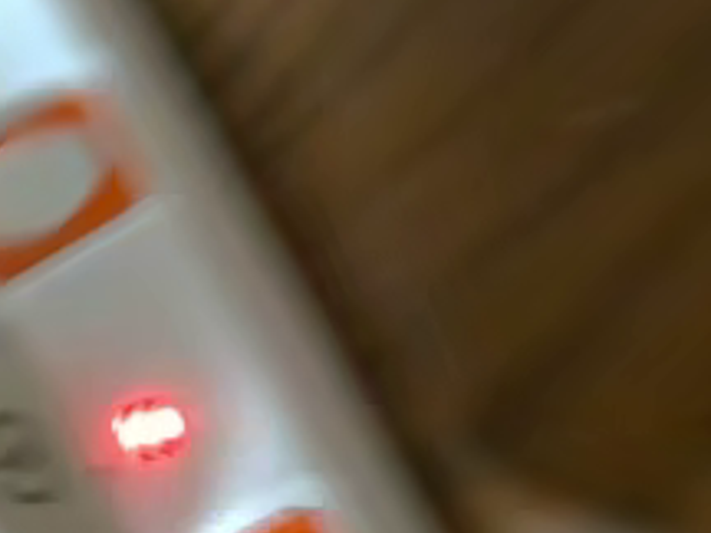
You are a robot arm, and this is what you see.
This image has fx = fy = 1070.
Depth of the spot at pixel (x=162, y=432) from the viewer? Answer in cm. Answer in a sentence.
The depth of the spot at pixel (x=162, y=432) is 11.3 centimeters.

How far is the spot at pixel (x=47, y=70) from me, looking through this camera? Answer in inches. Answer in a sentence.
The camera is separated from the spot at pixel (x=47, y=70) by 4.8 inches.

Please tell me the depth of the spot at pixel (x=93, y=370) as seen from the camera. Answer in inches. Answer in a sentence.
The range from the camera to the spot at pixel (x=93, y=370) is 4.5 inches.

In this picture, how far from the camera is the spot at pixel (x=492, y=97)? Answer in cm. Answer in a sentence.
The spot at pixel (x=492, y=97) sits 12.2 centimeters from the camera.

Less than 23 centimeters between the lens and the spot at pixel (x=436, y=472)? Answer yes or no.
yes

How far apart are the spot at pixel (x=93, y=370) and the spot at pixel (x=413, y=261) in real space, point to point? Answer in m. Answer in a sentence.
In the real scene, the spot at pixel (x=93, y=370) and the spot at pixel (x=413, y=261) are separated by 0.039 meters, point to point.

